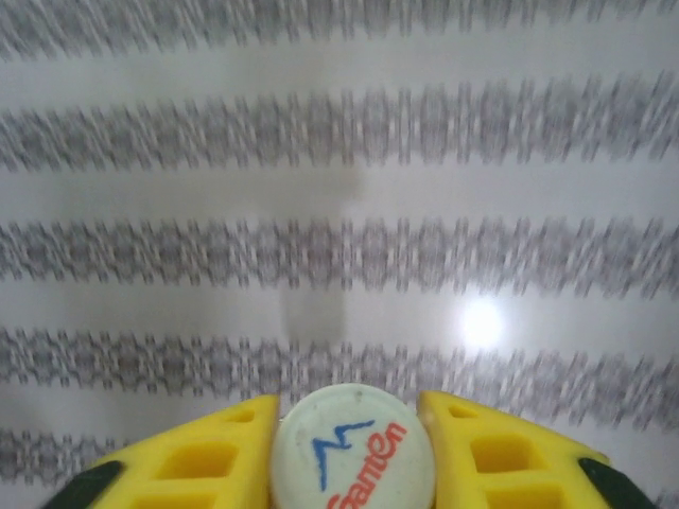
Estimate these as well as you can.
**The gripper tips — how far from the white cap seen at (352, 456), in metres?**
0.024 metres

